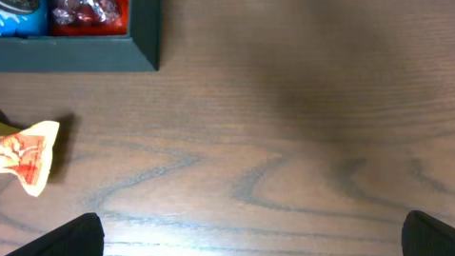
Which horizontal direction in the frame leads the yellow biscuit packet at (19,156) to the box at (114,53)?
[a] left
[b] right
b
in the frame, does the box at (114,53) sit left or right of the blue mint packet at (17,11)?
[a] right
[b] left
a
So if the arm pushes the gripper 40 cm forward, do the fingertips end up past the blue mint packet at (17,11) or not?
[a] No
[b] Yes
b
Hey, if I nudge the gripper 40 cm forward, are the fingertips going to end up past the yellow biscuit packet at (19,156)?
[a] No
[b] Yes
b
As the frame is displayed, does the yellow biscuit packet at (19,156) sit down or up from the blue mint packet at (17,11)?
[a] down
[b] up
a
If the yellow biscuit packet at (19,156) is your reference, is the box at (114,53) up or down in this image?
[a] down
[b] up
b
